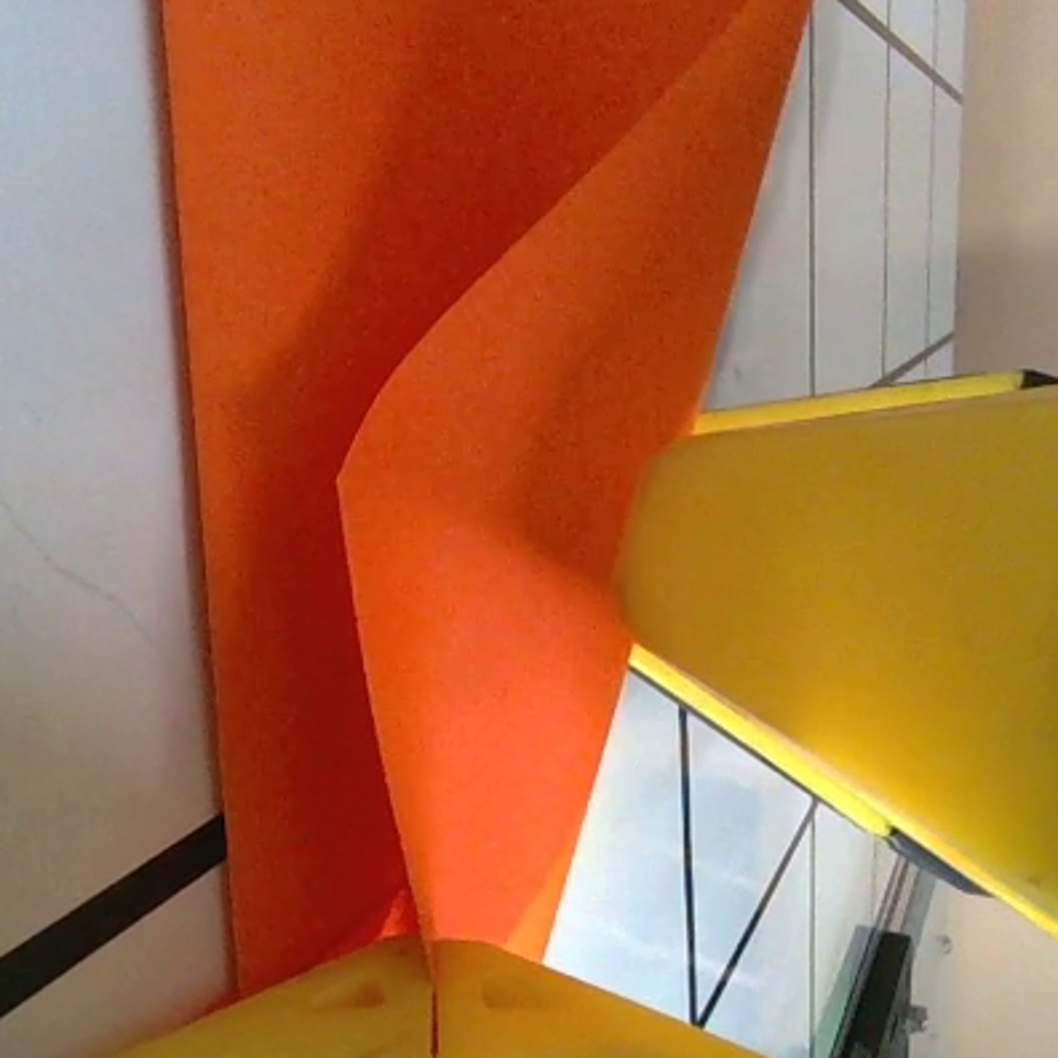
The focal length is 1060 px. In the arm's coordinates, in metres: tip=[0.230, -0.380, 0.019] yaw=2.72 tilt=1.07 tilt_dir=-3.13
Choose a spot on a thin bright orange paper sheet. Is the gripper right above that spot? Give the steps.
Thin bright orange paper sheet: pixel (466, 180)
Spot straight below the gripper: (329, 965)
Error right in the image: about 0.010 m
Error up in the image: about 0.073 m
Image right, in the arm's axes = (cos(yaw), sin(yaw)) = (cos(2.72), sin(2.72)) = (-0.912, 0.409)
Image up, in the arm's axes = (-sin(yaw), cos(yaw)) = (-0.409, -0.912)
Move = error right * image right + error up * image up = 0.010 * (-0.912, 0.409) + 0.073 * (-0.409, -0.912) = (-0.039, -0.062) m
New position = tip + move = (0.230, -0.380) + (-0.039, -0.062) = (0.191, -0.442) m
Distance to move = sqrt((-0.039)^2 + (-0.062)^2) = 0.073 m
Lined up (within 0.02 m)? 0.073 >= 0.02, so no
